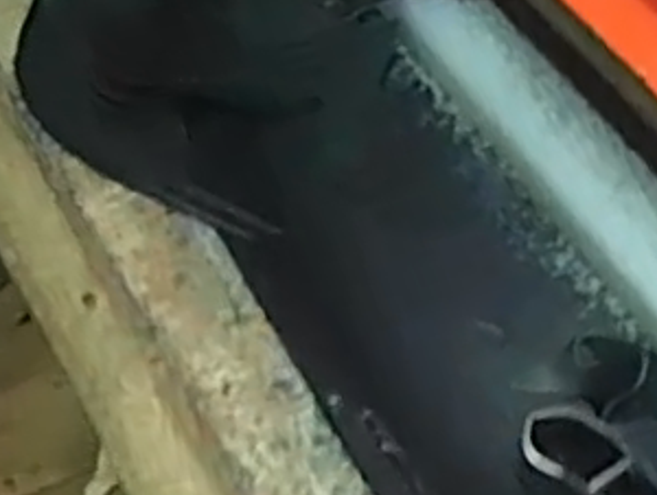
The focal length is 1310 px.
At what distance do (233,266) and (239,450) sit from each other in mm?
91

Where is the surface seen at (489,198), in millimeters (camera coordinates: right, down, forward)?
(78, -24, 629)

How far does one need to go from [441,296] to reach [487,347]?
0.033 m

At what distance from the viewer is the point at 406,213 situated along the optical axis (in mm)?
626

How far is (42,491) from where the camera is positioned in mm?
1452

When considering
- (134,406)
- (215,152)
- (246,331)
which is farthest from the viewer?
(215,152)

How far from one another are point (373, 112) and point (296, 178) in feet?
0.187

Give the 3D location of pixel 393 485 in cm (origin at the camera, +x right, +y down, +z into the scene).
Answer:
(2.6, 9.5, 53.1)

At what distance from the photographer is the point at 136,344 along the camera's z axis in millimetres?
536

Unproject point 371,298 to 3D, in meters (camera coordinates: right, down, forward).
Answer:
(0.020, 0.024, 0.601)

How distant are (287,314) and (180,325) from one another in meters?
0.051

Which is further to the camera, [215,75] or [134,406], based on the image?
[215,75]

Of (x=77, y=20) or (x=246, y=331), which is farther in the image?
(x=77, y=20)

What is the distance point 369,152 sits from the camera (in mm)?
643

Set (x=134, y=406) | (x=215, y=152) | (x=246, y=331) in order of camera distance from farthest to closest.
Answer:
(x=215, y=152) → (x=246, y=331) → (x=134, y=406)

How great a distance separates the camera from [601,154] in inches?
23.64

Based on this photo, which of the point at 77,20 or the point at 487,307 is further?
the point at 77,20

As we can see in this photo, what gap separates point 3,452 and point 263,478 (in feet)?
3.299

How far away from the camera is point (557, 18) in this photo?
1.960 ft

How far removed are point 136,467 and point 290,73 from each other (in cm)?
23.9

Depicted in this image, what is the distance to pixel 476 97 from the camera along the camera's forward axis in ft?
2.108

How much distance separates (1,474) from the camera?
1.465 meters

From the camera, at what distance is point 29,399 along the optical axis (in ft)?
4.959
